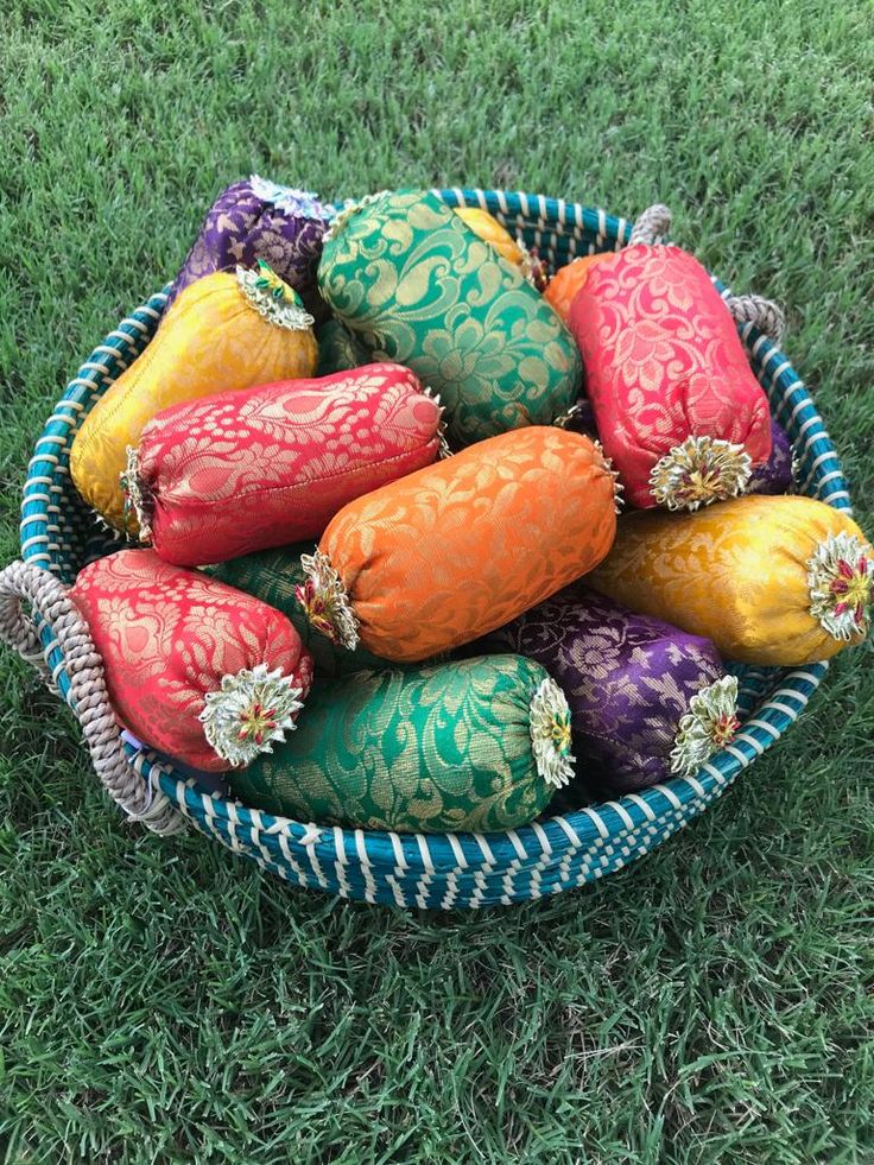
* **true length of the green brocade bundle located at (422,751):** 0.170 meters.
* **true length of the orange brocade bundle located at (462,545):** 0.168 meters.
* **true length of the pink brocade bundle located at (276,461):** 0.165 meters.
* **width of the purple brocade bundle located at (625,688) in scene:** 0.082 meters.
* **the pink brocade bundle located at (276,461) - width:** 0.082 meters.
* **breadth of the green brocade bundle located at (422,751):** 0.080 meters.
